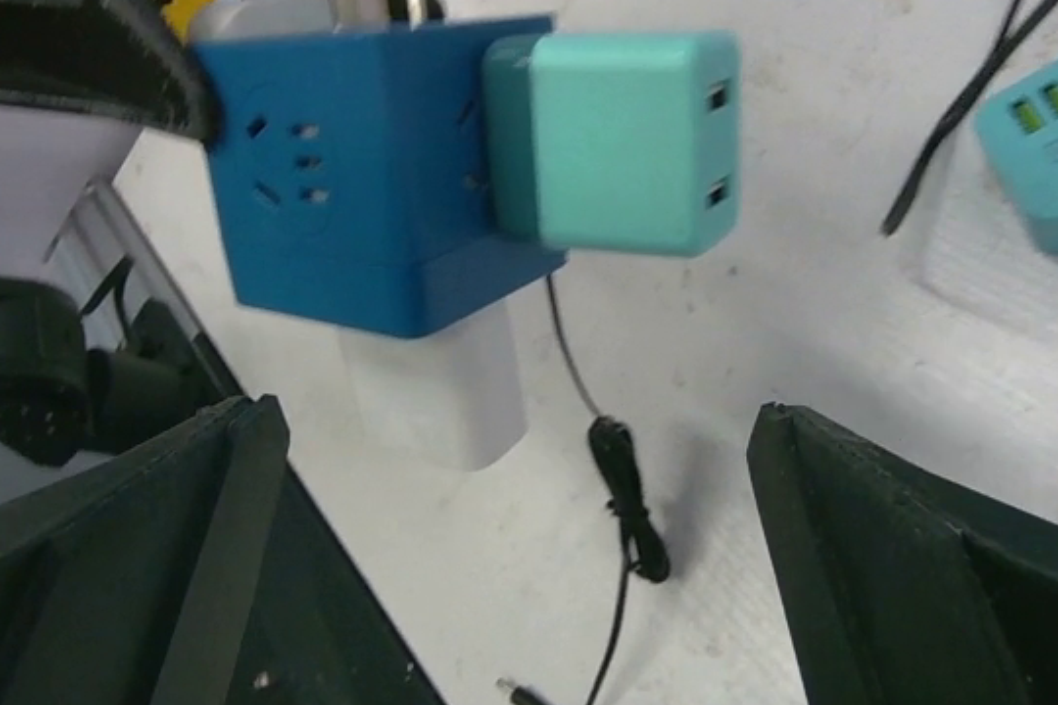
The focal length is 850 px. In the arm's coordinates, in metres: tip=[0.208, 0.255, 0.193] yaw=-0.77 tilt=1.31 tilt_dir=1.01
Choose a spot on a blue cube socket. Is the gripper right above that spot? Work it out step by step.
Blue cube socket: at (351, 177)
Going straight down, the gripper lands at: (848, 525)
Offset right in the image ≈ -0.021 m
Offset up in the image ≈ 0.045 m
Image right, in the arm's axes = (cos(yaw), sin(yaw)) = (cos(-0.77), sin(-0.77)) = (0.718, -0.696)
Image up, in the arm's axes = (-sin(yaw), cos(yaw)) = (0.696, 0.718)
Move = offset right × image right + offset up × image up = -0.021 × (0.718, -0.696) + 0.045 × (0.696, 0.718) = (0.016, 0.047) m
Goal = tip + move = (0.208, 0.255) + (0.016, 0.047) = (0.224, 0.302) m
Distance to move = √(0.016² + 0.047²) = 0.050 m
Lined up (within 0.02 m)? 0.050 ≥ 0.02, so no
